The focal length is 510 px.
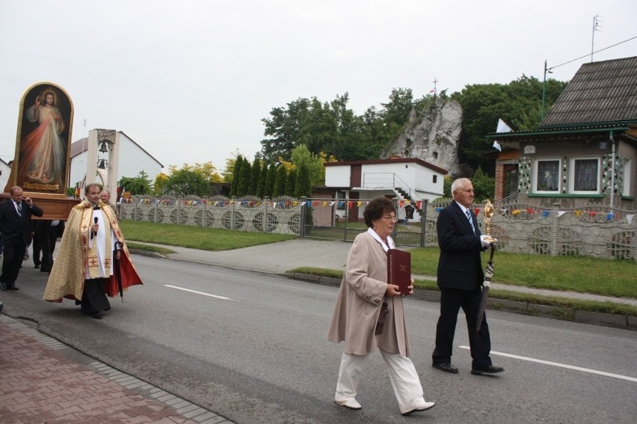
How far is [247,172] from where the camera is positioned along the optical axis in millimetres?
35250

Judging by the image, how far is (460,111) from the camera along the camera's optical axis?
58344 mm

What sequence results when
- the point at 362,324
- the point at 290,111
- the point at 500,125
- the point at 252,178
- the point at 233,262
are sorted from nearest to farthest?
1. the point at 362,324
2. the point at 233,262
3. the point at 500,125
4. the point at 252,178
5. the point at 290,111

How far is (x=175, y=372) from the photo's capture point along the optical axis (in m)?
5.18

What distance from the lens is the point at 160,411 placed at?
4.14 meters

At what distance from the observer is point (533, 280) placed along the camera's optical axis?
11.9 metres

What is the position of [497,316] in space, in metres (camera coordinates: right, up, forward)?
(3.16, -1.84, 8.98)

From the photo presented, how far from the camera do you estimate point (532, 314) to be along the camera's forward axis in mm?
9367

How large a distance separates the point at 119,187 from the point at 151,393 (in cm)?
4057

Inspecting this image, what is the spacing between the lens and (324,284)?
12633 millimetres

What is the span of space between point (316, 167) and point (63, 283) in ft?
167

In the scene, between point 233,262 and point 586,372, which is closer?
point 586,372

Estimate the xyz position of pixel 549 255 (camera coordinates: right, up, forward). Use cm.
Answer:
(737, -138, 1622)

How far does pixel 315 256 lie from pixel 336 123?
5713 centimetres

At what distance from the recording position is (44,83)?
11031 mm

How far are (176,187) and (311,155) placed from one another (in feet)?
96.9

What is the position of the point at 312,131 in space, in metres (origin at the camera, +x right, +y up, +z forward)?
(-0.90, 11.30, 71.94)

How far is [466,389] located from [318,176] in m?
53.5

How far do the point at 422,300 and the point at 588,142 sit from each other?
515 inches

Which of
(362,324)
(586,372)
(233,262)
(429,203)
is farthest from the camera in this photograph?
(429,203)

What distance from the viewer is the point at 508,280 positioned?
12102 mm

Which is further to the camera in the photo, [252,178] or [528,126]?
[528,126]

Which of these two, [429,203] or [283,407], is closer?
[283,407]
